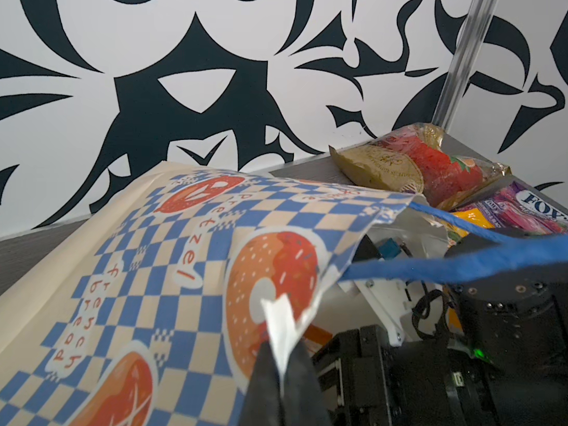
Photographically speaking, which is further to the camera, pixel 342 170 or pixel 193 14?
pixel 342 170

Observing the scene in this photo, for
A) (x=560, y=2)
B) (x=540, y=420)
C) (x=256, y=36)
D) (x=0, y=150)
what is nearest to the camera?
(x=540, y=420)

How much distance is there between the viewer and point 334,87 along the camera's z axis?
63.9 centimetres

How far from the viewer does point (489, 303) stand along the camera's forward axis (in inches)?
7.54

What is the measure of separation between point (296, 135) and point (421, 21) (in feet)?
1.078

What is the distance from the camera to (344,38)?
58.7 cm

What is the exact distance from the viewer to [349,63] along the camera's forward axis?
625 mm

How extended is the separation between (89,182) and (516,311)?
0.521 meters

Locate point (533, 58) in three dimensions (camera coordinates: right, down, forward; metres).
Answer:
(0.485, -0.282, 0.651)

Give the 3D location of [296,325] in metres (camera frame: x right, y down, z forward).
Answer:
(0.003, 0.028, 0.099)

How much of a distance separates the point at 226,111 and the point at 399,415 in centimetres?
45.0

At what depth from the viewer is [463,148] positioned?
748mm

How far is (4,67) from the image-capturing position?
1.236 ft

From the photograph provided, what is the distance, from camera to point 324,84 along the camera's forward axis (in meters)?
0.623

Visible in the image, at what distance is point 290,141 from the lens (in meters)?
0.658

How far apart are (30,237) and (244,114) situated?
0.345 metres

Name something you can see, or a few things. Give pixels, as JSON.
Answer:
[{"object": "paper bag", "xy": [118, 297]}]

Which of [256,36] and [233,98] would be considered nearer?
[256,36]
